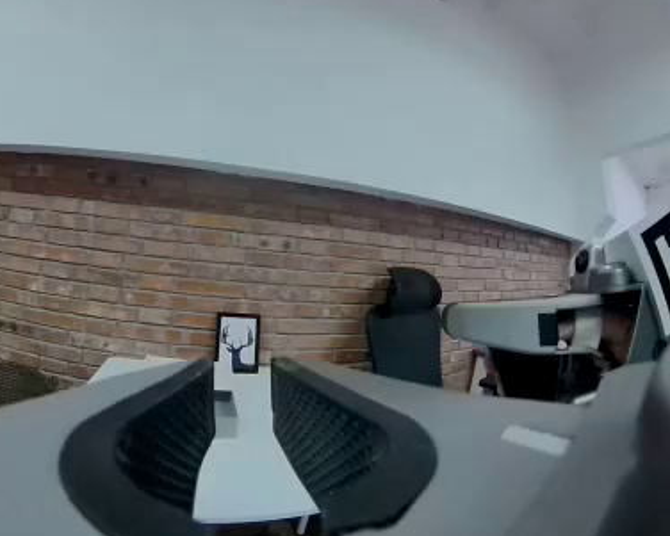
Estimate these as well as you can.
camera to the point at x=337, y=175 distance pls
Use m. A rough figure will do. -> 0.90
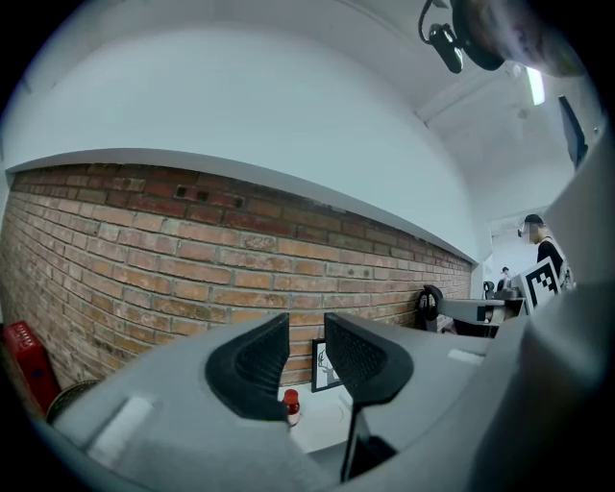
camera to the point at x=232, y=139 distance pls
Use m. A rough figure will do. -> 0.30
